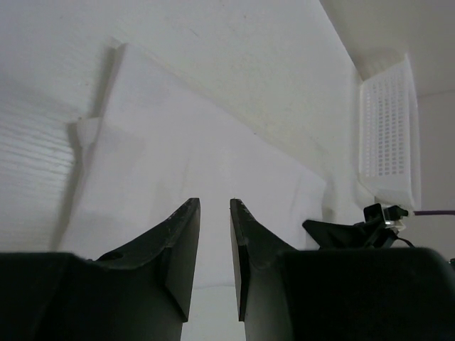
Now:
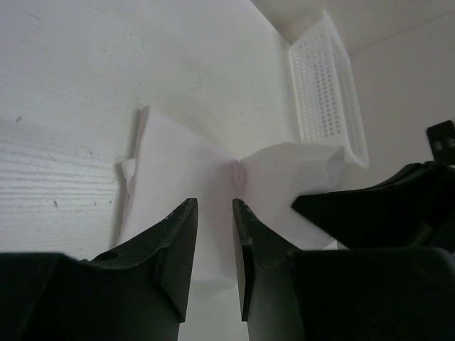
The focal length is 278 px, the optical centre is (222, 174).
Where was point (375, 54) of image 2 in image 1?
[446, 104]
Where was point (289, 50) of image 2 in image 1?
[362, 85]
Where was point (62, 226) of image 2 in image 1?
hidden
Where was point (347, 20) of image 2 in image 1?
[425, 68]
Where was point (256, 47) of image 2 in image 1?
[336, 80]
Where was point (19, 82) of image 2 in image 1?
[178, 85]
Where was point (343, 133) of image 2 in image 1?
[404, 175]
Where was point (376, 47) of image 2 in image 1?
[448, 97]
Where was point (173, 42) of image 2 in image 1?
[278, 67]
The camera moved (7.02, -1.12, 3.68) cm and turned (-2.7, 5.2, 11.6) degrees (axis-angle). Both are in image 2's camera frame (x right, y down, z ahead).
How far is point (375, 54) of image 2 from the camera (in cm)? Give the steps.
Same point in image 1: (446, 104)
Lens distortion: small
With the camera's turn undone = (446, 104) rotated by (2.7, -5.2, -11.6) degrees = (392, 55)
Disparity in x = 392 - 375 = 17 px
Pixels from centre = 392 - 222 = 170 px
Depth = (focal length · move right - pixels from centre · move ahead) / disparity = (278 · 7.02 - 170 · 3.68) / 17 = (1951.56 - 625.6) / 17 = 1325.96 / 17 = 78.0 cm
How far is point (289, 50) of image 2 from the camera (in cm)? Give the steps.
Same point in image 1: (362, 85)
Lens distortion: small
With the camera's turn undone = (362, 85) rotated by (2.7, -5.2, -11.6) degrees = (313, 51)
Disparity in x = 313 - 289 = 24 px
Pixels from centre = 313 - 222 = 91 px
Depth = (focal length · move right - pixels from centre · move ahead) / disparity = (278 · 7.02 - 91 · 3.68) / 24 = (1951.56 - 334.88) / 24 = 1616.68 / 24 = 67.4 cm
